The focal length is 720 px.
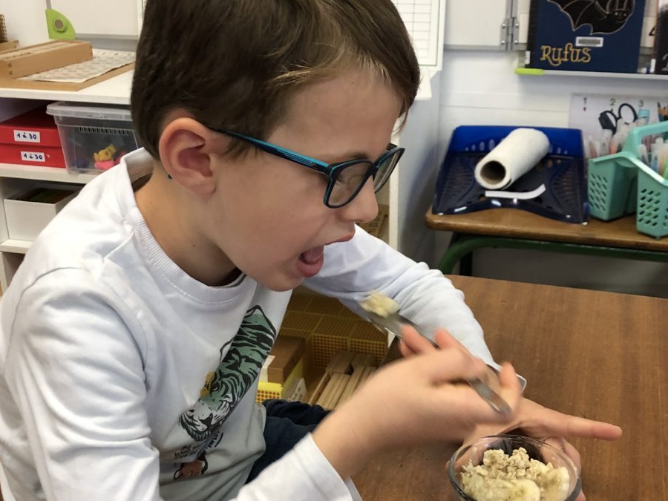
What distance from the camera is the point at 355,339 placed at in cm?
180

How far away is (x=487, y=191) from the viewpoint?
1.62 metres

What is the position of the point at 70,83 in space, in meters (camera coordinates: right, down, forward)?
(-0.58, -0.37, 1.61)

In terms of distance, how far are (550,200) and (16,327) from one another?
1.21 m

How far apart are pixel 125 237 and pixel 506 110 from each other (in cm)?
138

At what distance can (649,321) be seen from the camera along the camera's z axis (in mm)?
971

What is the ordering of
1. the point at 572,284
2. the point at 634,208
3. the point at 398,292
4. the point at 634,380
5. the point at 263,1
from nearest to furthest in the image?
the point at 263,1
the point at 634,380
the point at 398,292
the point at 634,208
the point at 572,284

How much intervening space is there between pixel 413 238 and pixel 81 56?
0.98m

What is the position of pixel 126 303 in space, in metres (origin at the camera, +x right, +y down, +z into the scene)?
(-0.20, 0.05, 0.69)

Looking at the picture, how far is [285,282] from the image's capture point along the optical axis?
76 centimetres

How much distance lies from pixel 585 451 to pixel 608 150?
110 centimetres

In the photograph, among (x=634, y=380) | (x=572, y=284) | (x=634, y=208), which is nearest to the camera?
(x=634, y=380)

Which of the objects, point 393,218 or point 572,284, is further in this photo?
point 572,284

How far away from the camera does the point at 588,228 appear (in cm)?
151

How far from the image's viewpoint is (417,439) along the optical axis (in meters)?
0.67

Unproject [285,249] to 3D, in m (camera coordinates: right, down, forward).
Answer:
(-0.05, 0.00, 0.72)

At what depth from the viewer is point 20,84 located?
163 centimetres

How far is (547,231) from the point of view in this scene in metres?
1.49

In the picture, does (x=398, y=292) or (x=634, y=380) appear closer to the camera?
(x=634, y=380)

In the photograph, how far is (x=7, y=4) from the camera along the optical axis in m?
2.04

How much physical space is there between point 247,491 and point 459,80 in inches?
58.1

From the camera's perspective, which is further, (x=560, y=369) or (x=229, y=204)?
(x=560, y=369)

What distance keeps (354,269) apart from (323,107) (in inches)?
16.0
